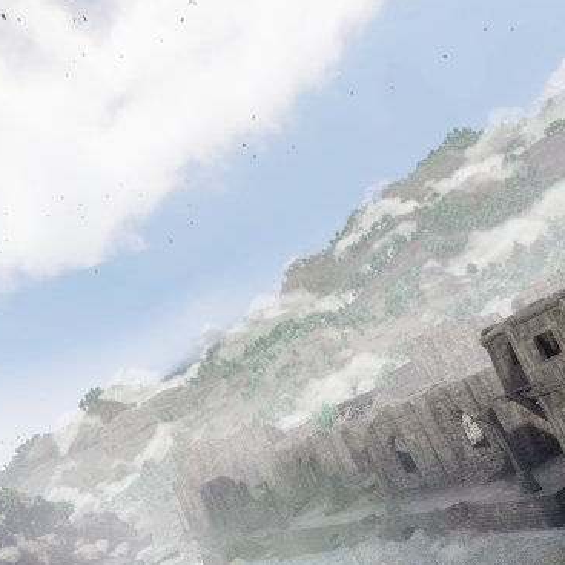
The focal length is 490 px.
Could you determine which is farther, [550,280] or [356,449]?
[550,280]

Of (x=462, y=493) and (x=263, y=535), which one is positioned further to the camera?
(x=263, y=535)

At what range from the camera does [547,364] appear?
19139 millimetres

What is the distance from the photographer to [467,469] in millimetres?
34463

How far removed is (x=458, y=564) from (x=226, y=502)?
39.1 m

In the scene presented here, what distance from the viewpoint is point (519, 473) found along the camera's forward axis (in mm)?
26459

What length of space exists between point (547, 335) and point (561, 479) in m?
10.5

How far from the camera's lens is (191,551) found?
71256mm

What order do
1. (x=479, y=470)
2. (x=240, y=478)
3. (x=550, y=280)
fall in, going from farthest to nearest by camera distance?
(x=240, y=478) → (x=550, y=280) → (x=479, y=470)

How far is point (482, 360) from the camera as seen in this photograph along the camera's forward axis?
5484 cm

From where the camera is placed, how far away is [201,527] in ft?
232

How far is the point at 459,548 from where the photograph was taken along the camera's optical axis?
86.9 ft

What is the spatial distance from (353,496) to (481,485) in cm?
1488

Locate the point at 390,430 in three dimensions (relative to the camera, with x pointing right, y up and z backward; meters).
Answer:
(8.44, -12.27, -39.15)

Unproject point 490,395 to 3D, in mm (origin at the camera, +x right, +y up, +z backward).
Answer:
(13001, -7611, -32319)

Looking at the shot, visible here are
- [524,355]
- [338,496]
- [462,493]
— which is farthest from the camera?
[338,496]

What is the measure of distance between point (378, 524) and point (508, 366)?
61.3 feet

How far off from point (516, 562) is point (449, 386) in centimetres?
1347

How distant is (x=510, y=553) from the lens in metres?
23.8

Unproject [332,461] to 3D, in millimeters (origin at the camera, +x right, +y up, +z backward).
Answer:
(6090, -23239, -60566)

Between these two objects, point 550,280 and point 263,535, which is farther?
point 550,280

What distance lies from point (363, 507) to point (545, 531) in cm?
1720

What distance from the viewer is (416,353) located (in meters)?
60.5
